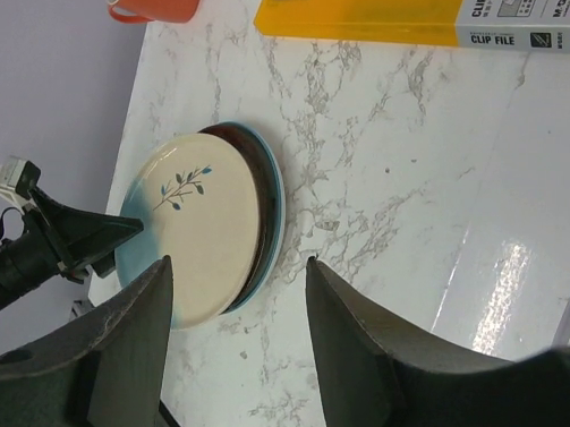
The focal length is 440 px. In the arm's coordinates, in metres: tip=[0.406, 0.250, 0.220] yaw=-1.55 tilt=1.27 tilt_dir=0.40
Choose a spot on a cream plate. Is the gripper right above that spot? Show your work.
Cream plate: at (193, 196)
Spot straight below the gripper: (486, 286)
Error right in the image ≈ -0.270 m
Error up in the image ≈ 0.106 m
Image right, in the arm's axes = (cos(yaw), sin(yaw)) = (cos(-1.55), sin(-1.55)) = (0.021, -1.000)
Image up, in the arm's axes = (-sin(yaw), cos(yaw)) = (1.000, 0.021)
Move = error right * image right + error up * image up = -0.270 * (0.021, -1.000) + 0.106 * (1.000, 0.021) = (0.100, 0.272) m
Goal = tip + move = (0.406, 0.250) + (0.100, 0.272) = (0.506, 0.522) m
Length of the move = sqrt(0.100^2 + 0.272^2) = 0.290 m
Lined up (within 0.02 m)? 0.290 >= 0.02, so no
